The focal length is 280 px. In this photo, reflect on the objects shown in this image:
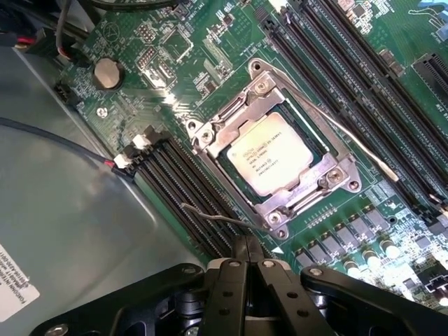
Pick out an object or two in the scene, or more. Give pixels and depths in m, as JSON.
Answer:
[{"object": "cpu", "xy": [271, 154], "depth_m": 0.169}, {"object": "coin battery", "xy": [105, 71], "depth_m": 0.188}, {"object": "metal-framed socket", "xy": [328, 175], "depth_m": 0.165}]

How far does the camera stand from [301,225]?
0.597 ft

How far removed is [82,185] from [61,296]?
0.228ft

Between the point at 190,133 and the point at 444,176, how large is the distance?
15.3 cm

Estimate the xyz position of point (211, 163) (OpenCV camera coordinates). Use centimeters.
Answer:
(-0.8, -0.6, 18.7)

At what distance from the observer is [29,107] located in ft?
0.57

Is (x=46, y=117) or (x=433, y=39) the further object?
(x=46, y=117)

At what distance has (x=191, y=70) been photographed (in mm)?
179

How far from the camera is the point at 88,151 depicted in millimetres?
187

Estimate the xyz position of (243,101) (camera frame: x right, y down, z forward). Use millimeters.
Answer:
(12, -43, 169)

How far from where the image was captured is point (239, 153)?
17.4 cm

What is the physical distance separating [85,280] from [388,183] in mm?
175

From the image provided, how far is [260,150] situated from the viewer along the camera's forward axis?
17.0 centimetres

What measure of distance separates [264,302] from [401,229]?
0.12m

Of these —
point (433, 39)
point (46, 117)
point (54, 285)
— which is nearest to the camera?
point (54, 285)

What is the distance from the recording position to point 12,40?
0.16 meters

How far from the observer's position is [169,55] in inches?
7.09

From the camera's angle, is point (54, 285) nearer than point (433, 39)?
Yes
